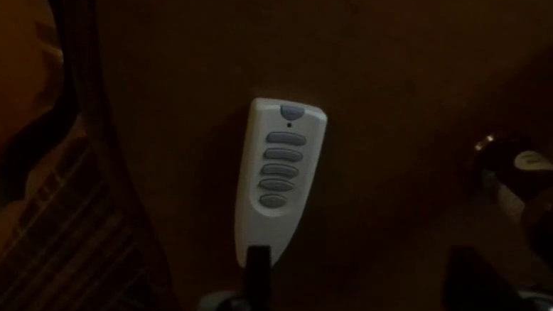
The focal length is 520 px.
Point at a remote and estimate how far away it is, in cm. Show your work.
Pixel: (284, 132)
Endpoints: (239, 178), (309, 191)
Size in the image = √((309 − 239)² + (191 − 178)²) = 71 px
Real size ≈ 4.9 cm
Distance = focal length × real size ÷ size in the image = 520 × 4.9 ÷ 71 = 35.9 cm
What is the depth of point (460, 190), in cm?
40.2
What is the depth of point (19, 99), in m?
1.06
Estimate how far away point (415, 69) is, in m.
0.35
